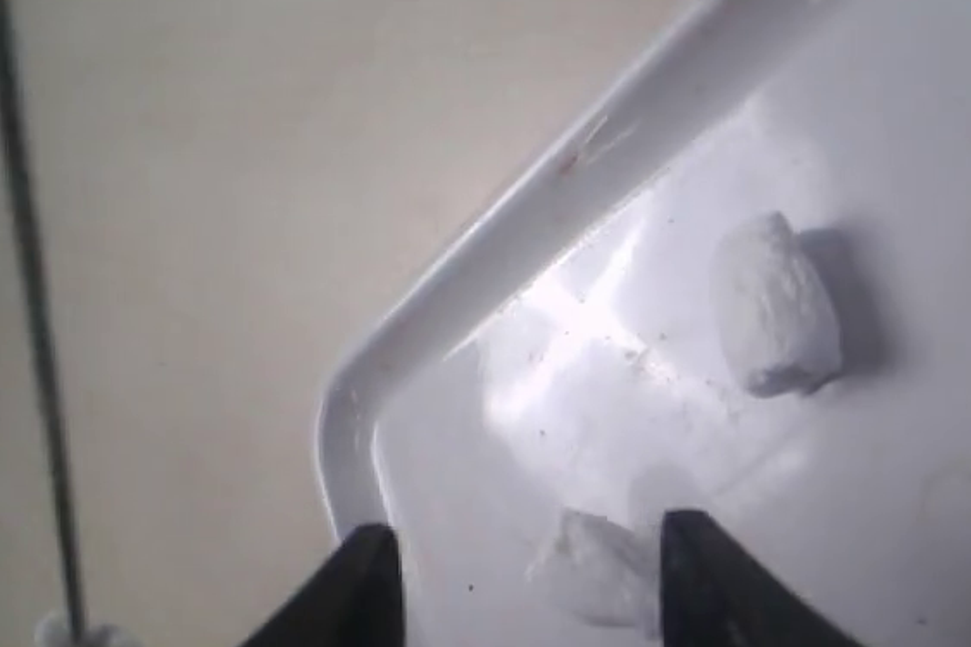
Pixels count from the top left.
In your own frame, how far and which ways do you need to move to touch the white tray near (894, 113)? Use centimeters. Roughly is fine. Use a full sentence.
The end effector reaches the white tray with its fingertips after moving 6 cm to the right, 6 cm up and 4 cm forward.
